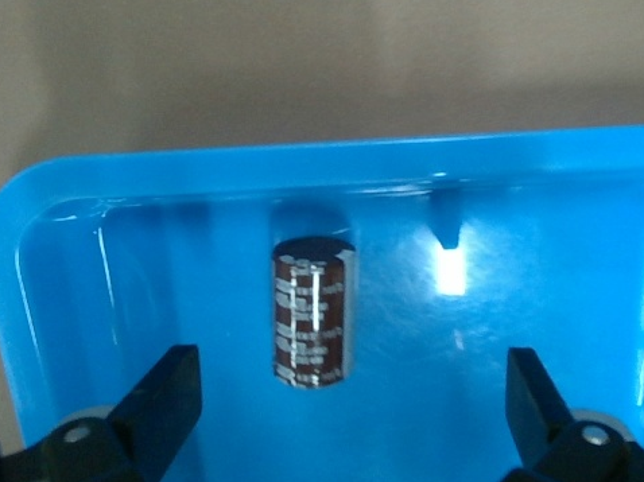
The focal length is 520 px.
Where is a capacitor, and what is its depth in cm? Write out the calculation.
Position in the image: (313, 313)
Edges: (313, 236), (313, 388)
Size in the image = 388 − 236 = 152 px
Physical size ≈ 5.3 cm
Distance from the camera = focal length × physical size / size in the image = 520 × 5.3 / 152 = 18.1 cm
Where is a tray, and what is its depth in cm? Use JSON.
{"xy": [383, 151], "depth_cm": 16.1}
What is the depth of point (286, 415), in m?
0.216
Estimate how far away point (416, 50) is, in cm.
18.5
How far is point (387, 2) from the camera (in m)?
0.181
